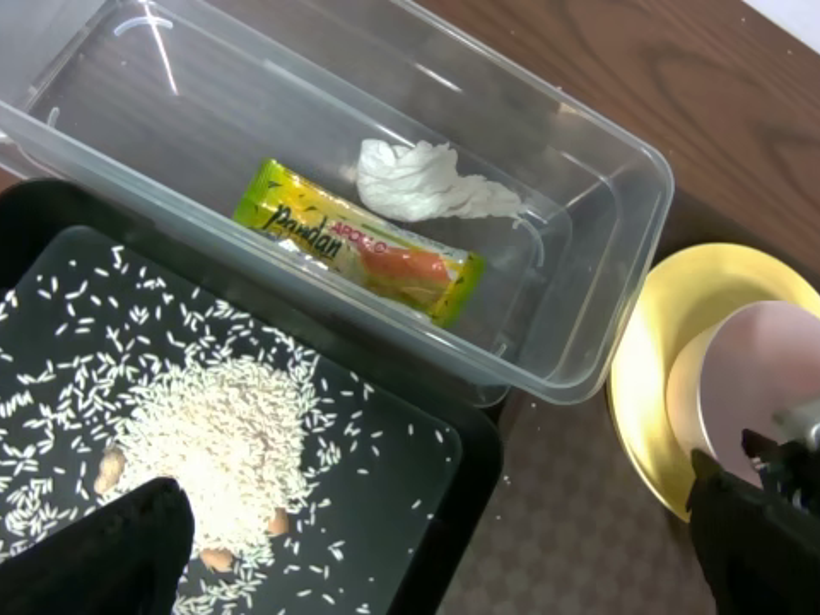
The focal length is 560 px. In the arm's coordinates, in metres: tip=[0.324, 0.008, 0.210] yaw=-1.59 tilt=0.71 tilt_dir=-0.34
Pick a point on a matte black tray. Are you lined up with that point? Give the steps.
Matte black tray: at (46, 231)
Spot straight below the gripper: (330, 451)
Error right in the image ≈ -0.149 m
Error up in the image ≈ 0.108 m
Image right, in the arm's axes = (cos(yaw), sin(yaw)) = (cos(-1.59), sin(-1.59)) = (-0.019, -1.000)
Image up, in the arm's axes = (-sin(yaw), cos(yaw)) = (1.000, -0.019)
Move = error right × image right + error up × image up = -0.149 × (-0.019, -1.000) + 0.108 × (1.000, -0.019) = (0.111, 0.147) m
Goal = tip + move = (0.324, 0.008) + (0.111, 0.147) = (0.435, 0.155) m
Length of the move = √(0.111² + 0.147²) = 0.184 m
Lined up (within 0.02 m)? 0.184 ≥ 0.02, so no
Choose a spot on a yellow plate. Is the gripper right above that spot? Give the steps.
Yellow plate: at (718, 275)
Spot straight below the gripper: (330, 451)
Error right in the image ≈ 0.248 m
Error up in the image ≈ 0.113 m
Image right, in the arm's axes = (cos(yaw), sin(yaw)) = (cos(-1.59), sin(-1.59)) = (-0.019, -1.000)
Image up, in the arm's axes = (-sin(yaw), cos(yaw)) = (1.000, -0.019)
Move = error right × image right + error up × image up = 0.248 × (-0.019, -1.000) + 0.113 × (1.000, -0.019) = (0.108, -0.250) m
Goal = tip + move = (0.324, 0.008) + (0.108, -0.250) = (0.432, -0.242) m
Length of the move = √(0.108² + (-0.250)²) = 0.272 m
Lined up (within 0.02 m)? 0.272 ≥ 0.02, so no
